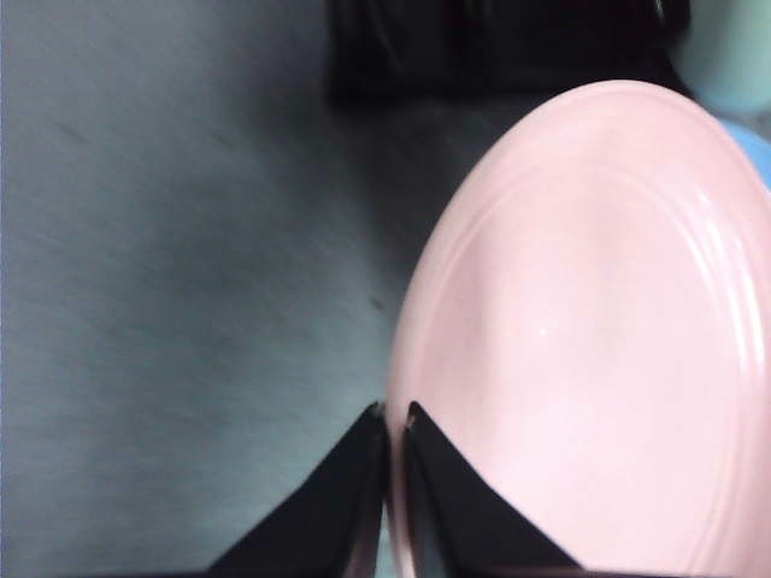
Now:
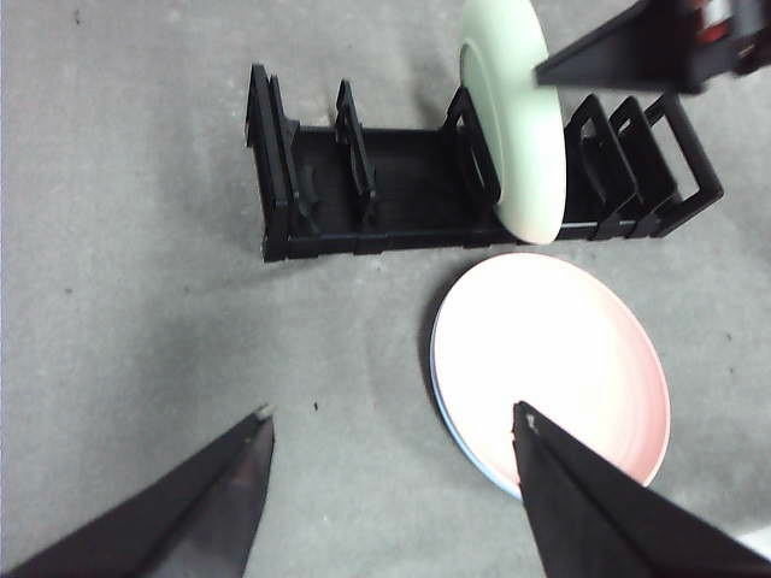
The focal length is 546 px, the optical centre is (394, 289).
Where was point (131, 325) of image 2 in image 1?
[149, 186]
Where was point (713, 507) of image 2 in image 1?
out of view
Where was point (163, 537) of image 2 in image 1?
on the gripper
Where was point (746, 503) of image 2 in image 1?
out of view
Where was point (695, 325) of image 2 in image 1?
out of view
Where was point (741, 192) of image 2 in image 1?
out of view
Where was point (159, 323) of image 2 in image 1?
[184, 185]
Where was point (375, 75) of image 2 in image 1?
out of view
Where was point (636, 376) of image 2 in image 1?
out of view
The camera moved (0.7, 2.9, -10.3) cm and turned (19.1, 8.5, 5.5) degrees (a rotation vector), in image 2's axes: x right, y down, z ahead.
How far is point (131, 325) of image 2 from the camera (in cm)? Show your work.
Match in image 1: (149, 186)
Lens distortion: small
Without the rotation = (149, 186) rotated by (-19.1, -8.5, -5.5) degrees = (43, 399)
Parallax in x = 43 − 131 = -88 px
Pixels from centre = 43 − 394 = -351 px
Depth = (focal length × move right − pixels from centre × move ahead) / parallax = (546 × 0.7 − (-351) × (-10.3)) / (-88) = (382.2 − 3615.3) / (-88) = -3233.1 / (-88) = 36.7 cm
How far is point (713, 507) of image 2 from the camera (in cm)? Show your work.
Match in image 1: out of view, so can't triangulate
Depth by eye ≈ 44.1 cm
